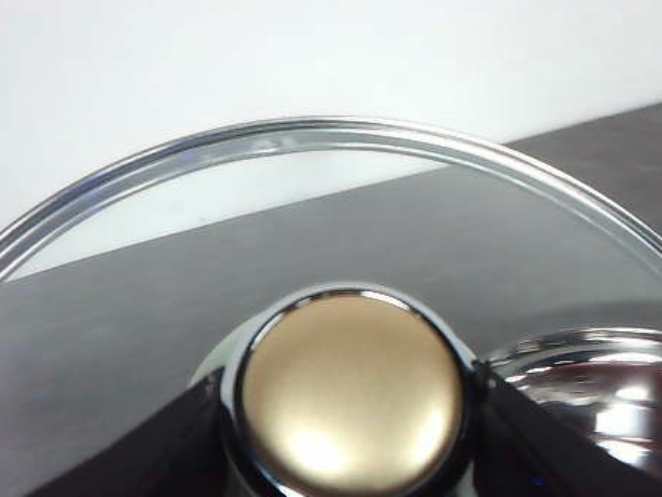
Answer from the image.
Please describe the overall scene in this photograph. A clear lid with a metallic rim fills much of the view, and its round knob has a gold-coloured top and a silver edge. Dark gripper parts appear on either side of the knob, and a shiny metal object is visible at the lower right. Behind them are a grey surface and a plain white area.
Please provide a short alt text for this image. A close-up of a transparent lid with a gold-topped knob above a grey surface.
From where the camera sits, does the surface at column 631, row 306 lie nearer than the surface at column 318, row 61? yes
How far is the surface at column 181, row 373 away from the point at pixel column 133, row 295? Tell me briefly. Around 157mm.
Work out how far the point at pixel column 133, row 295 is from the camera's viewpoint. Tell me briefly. Approximately 782mm.
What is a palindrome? A palindrome is a word or phrase that reads the same forwards and backwards, such as "level".
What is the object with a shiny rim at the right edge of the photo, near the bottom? A shiny, rounded metal object.
